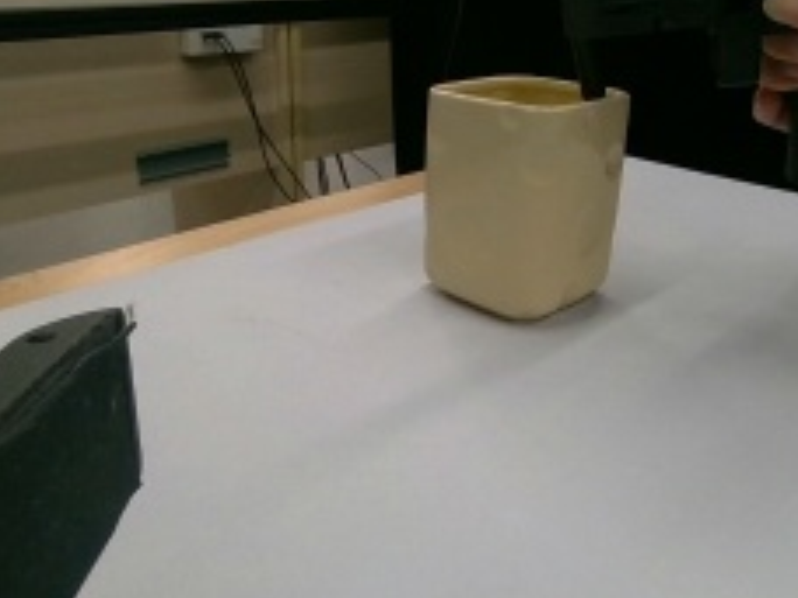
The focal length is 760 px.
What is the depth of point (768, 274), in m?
0.45
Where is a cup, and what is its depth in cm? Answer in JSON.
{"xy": [526, 145], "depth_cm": 34.3}
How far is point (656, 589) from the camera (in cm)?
22.6
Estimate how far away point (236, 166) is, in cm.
167.2
